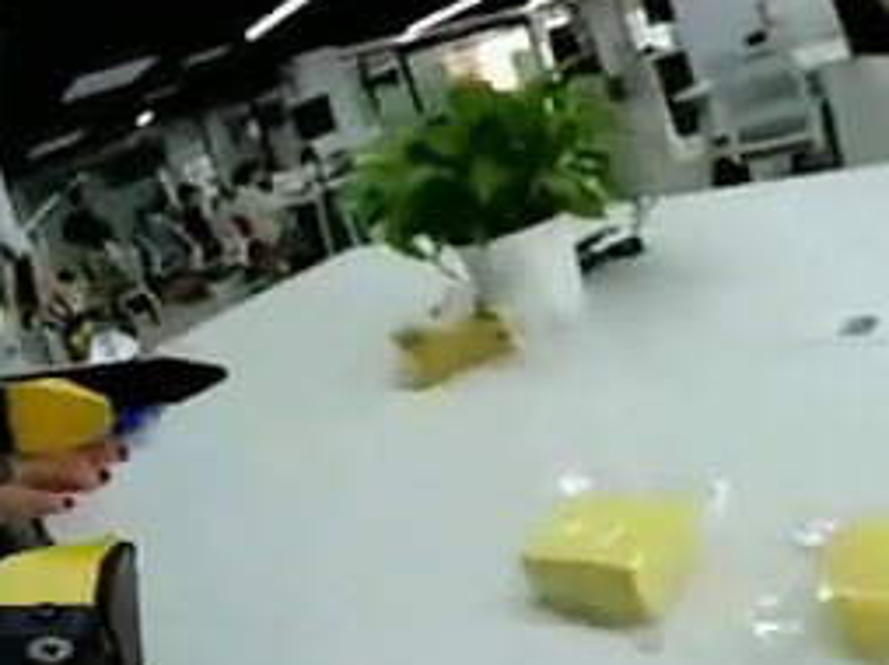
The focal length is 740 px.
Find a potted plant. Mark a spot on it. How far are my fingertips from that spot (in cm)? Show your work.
Where the fingertips would meet: at (618, 528), depth ≈ 12.8 cm
Potted plant: at (477, 183), depth ≈ 82.4 cm
Forward = object depth − fingertip depth = 82.4 − 12.8 = 69.6 cm
Right of the fingertips ≈ -10.0 cm
Down from the fingertips ≈ -10.3 cm
Total distance = √(forward² + right² + down²) = √(69.6² + (-10.0)² + (-10.3)²) = 71.1 cm
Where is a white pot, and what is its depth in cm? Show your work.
Pixel: (526, 274)
Opposite edges: (482, 296), (574, 264)
Span in pixels = √((574 − 482)² + (296 − 264)²) = 97 px
Actual span ≈ 12.5 cm
Distance = focal length × actual span / span in pixels = 740 × 12.5 / 97 = 95.4 cm
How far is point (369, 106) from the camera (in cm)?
546.3
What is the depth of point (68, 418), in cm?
21.7
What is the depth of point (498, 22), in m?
5.473
